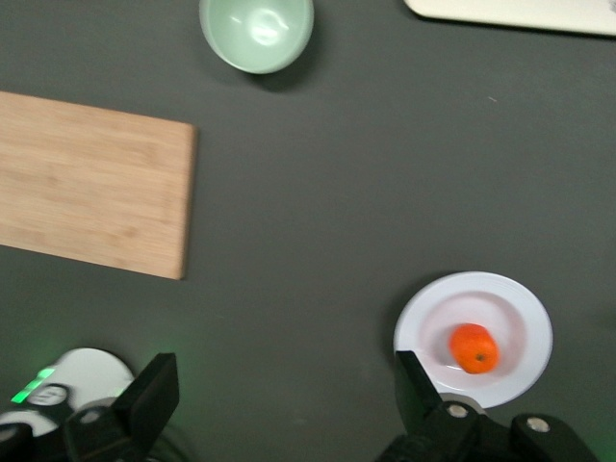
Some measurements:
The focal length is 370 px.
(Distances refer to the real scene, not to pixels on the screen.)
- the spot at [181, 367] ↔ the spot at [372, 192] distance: 43 centimeters
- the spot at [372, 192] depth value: 54 centimeters
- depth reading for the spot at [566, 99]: 49 centimeters
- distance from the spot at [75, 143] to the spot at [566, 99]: 70 centimeters
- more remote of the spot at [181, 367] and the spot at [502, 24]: the spot at [181, 367]
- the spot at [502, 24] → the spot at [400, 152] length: 21 centimeters
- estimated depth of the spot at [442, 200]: 54 centimeters
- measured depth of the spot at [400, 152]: 53 centimeters
